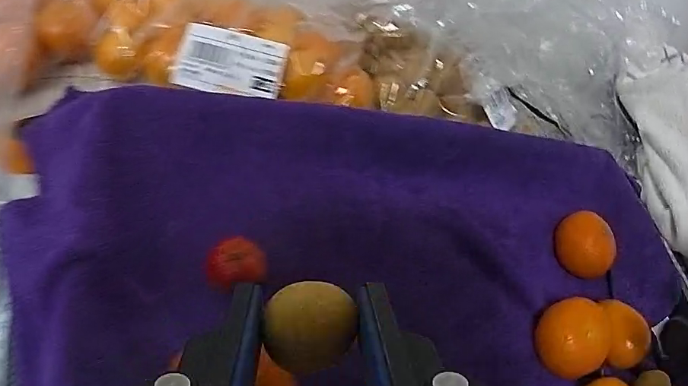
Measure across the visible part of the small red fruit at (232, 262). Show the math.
Physical span ≈ 2.4 cm
Edge pixels: (205, 268), (265, 255)
Apparent span = sqrt((265 - 205)^2 + (268 - 255)^2) = 61 px
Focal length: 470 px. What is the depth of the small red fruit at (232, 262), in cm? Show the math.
Depth = focal length * physical span / apparent span = 470 * 2.4 / 61 = 18.5 cm
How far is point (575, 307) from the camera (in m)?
0.19
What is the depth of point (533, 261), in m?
0.24
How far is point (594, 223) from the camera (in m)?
0.23
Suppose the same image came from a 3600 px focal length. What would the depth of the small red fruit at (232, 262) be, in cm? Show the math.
Depth = focal length * physical span / apparent span = 3600 * 2.4 / 61 = 141.6 cm
